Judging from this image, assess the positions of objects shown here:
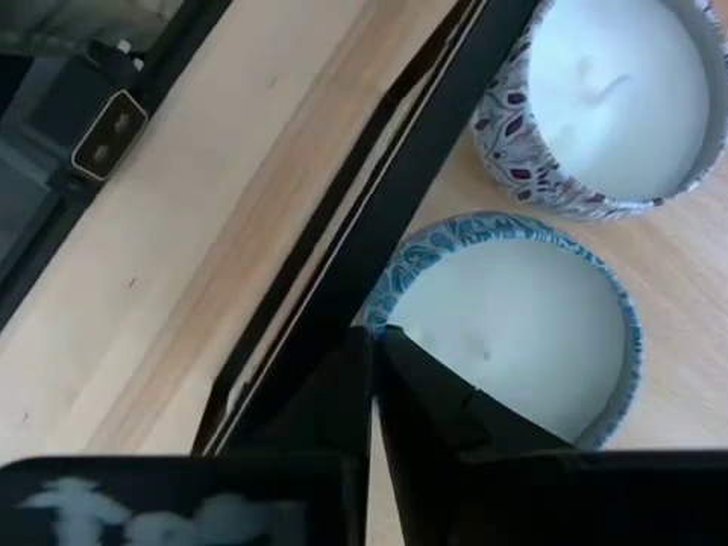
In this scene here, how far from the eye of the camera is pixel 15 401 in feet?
0.820

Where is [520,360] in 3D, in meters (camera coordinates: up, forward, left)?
(-0.022, 0.128, -0.040)

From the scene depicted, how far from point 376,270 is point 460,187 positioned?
198 millimetres

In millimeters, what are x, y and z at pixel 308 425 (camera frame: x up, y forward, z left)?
(-20, 65, 7)

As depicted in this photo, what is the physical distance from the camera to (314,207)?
0.279 m

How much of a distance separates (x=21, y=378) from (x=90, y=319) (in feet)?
0.153

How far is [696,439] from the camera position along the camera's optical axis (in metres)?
0.333

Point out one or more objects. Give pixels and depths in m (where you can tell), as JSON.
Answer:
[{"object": "white-and-purple patterned candle", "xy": [611, 91]}, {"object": "blue-patterned candle", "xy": [505, 328], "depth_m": 0.126}]

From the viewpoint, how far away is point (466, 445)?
0.203ft

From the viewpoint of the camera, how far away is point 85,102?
0.203 metres

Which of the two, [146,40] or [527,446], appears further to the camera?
[146,40]

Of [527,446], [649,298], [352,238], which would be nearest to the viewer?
[527,446]

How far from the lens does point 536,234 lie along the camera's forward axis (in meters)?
0.125

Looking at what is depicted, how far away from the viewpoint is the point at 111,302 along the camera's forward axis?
10.16 inches

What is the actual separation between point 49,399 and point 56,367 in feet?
0.058

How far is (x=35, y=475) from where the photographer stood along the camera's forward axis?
0.032 meters

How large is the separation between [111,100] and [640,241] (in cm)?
31.0

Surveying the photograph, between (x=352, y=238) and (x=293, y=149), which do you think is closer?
(x=352, y=238)
